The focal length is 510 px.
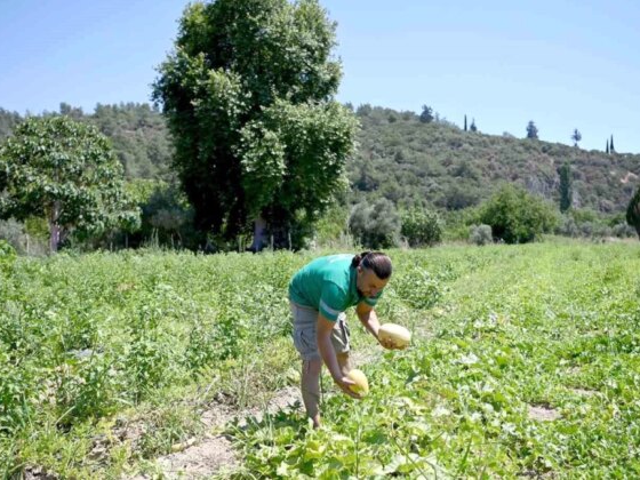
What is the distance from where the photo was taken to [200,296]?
303 inches

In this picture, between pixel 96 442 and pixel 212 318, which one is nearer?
pixel 96 442

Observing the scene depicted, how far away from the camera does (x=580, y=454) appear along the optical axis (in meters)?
3.42

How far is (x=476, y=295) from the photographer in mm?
9794

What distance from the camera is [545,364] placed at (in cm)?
528

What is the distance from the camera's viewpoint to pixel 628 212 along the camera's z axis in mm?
54335

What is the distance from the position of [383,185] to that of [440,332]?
61955 millimetres

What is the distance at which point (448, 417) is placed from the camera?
3935 millimetres

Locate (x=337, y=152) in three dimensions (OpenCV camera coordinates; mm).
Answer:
(725, -3509, 20393)

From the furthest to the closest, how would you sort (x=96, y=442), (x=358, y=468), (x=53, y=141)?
1. (x=53, y=141)
2. (x=96, y=442)
3. (x=358, y=468)

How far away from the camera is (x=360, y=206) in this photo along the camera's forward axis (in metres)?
39.0

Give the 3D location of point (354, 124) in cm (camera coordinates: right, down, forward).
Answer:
(143, -472, 2063)

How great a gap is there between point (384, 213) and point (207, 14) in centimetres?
2042

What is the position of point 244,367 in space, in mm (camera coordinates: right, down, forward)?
(-733, 1236, 4964)

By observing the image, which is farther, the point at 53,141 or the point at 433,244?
the point at 433,244

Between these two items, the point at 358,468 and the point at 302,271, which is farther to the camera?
the point at 302,271

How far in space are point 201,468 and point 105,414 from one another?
108 centimetres

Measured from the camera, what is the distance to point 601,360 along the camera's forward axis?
17.4ft

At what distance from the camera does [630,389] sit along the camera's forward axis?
4.48 metres

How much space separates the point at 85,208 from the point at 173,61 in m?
7.25

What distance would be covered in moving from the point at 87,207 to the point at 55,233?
5.43 feet

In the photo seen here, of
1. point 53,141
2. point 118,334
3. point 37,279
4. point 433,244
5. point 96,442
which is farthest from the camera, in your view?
point 433,244

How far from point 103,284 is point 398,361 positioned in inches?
207
